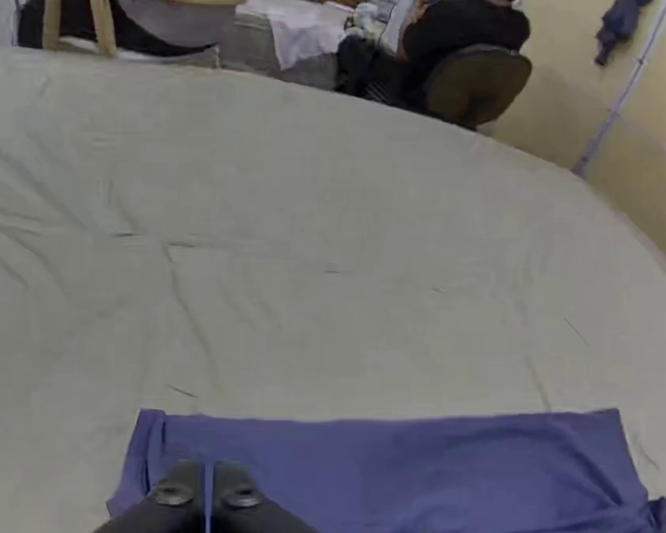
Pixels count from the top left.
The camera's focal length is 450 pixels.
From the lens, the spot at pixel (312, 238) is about 57cm away.
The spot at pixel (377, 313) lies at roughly 51cm from the camera.
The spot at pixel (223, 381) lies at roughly 37cm from the camera.
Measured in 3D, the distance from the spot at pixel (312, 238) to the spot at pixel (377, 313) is 13cm.
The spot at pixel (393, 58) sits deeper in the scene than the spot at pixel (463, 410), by 122cm.
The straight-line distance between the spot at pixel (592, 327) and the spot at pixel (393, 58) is 135cm.
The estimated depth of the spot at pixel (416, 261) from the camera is 62cm.
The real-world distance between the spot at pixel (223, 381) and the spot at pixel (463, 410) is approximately 25cm.
